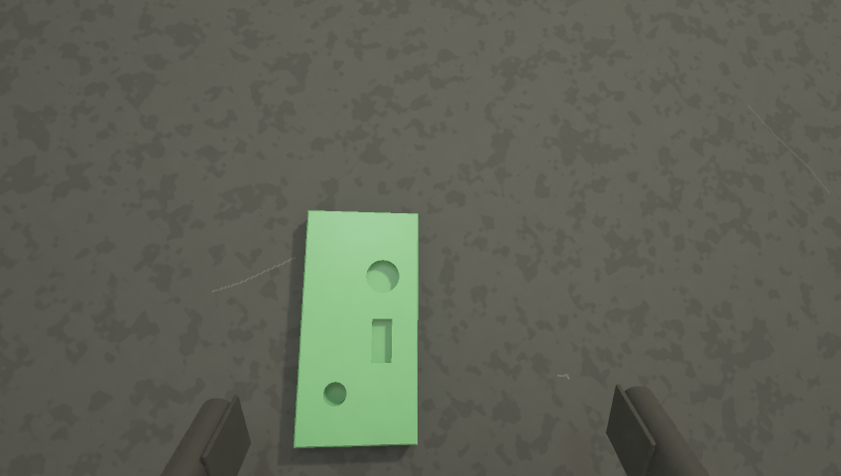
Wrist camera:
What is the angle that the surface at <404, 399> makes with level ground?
0 deg
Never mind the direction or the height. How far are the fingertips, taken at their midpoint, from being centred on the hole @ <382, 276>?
0.04 meters
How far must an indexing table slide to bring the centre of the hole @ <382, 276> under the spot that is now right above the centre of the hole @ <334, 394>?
0.04 meters
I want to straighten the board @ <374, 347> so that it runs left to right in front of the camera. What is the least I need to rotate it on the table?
90 deg
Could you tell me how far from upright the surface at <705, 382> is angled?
90 deg
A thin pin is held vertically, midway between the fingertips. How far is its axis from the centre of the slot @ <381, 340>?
0.02 meters
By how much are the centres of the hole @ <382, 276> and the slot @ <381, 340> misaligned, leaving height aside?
0.02 meters
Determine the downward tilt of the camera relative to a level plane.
76 deg
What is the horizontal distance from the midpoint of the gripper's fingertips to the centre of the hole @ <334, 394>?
0.03 meters
